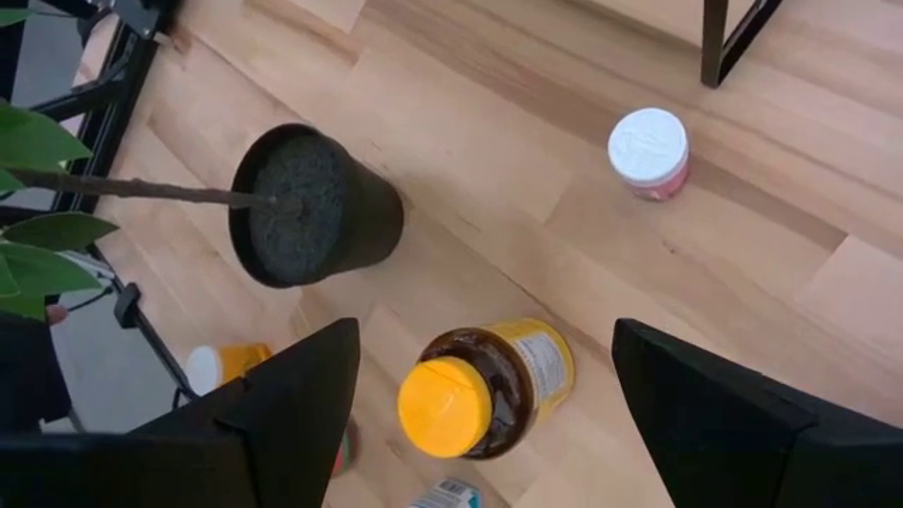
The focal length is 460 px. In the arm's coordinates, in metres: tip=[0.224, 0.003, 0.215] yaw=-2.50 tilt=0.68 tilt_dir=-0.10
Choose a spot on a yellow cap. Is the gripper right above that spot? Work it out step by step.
Yellow cap: pixel (443, 395)
Spot straight below the gripper: (640, 306)
Error right in the image ≈ -0.069 m
Error up in the image ≈ -0.039 m
Image right, in the arm's axes = (cos(yaw), sin(yaw)) = (cos(-2.50), sin(-2.50)) = (-0.801, -0.598)
Image up, in the arm's axes = (-sin(yaw), cos(yaw)) = (0.598, -0.801)
Move = error right × image right + error up × image up = -0.069 × (-0.801, -0.598) + (-0.039) × (0.598, -0.801) = (0.032, 0.073) m
Goal = tip + move = (0.224, 0.003) + (0.032, 0.073) = (0.256, 0.076) m
Length of the move = √(0.032² + 0.073²) = 0.080 m
Lined up (within 0.02 m)? 0.080 ≥ 0.02, so no
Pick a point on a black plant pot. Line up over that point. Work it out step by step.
Black plant pot: pixel (328, 237)
Spot straight below the gripper: (640, 306)
Error right in the image ≈ -0.193 m
Error up in the image ≈ 0.048 m
Image right, in the arm's axes = (cos(yaw), sin(yaw)) = (cos(-2.50), sin(-2.50)) = (-0.801, -0.598)
Image up, in the arm's axes = (-sin(yaw), cos(yaw)) = (0.598, -0.801)
Move = error right × image right + error up × image up = -0.193 × (-0.801, -0.598) + 0.048 × (0.598, -0.801) = (0.183, 0.077) m
Goal = tip + move = (0.224, 0.003) + (0.183, 0.077) = (0.407, 0.080) m
Length of the move = √(0.183² + 0.077²) = 0.199 m
Lined up to begin with (within 0.02 m)? 0.199 ≥ 0.02, so no
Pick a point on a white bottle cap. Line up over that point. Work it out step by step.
White bottle cap: pixel (646, 141)
Spot straight below the gripper: (640, 306)
Error right in the image ≈ 0.018 m
Error up in the image ≈ 0.088 m
Image right, in the arm's axes = (cos(yaw), sin(yaw)) = (cos(-2.50), sin(-2.50)) = (-0.801, -0.598)
Image up, in the arm's axes = (-sin(yaw), cos(yaw)) = (0.598, -0.801)
Move = error right × image right + error up × image up = 0.018 × (-0.801, -0.598) + 0.088 × (0.598, -0.801) = (0.038, -0.081) m
Goal = tip + move = (0.224, 0.003) + (0.038, -0.081) = (0.262, -0.078) m
Length of the move = √(0.038² + (-0.081)²) = 0.089 m
Lined up to begin with (within 0.02 m)? 0.089 ≥ 0.02, so no
